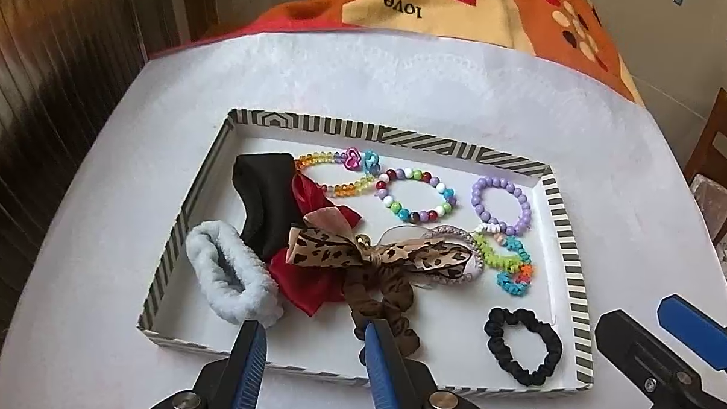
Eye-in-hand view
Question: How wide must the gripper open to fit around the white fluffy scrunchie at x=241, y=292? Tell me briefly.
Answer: About 4.3 cm, judging by the image.

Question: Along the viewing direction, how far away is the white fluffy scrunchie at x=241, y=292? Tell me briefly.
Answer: Roughly 23.1 cm.

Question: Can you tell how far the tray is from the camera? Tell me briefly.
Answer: About 27.1 cm.

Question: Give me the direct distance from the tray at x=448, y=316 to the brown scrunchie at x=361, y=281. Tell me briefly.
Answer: Looks like 7.8 cm.

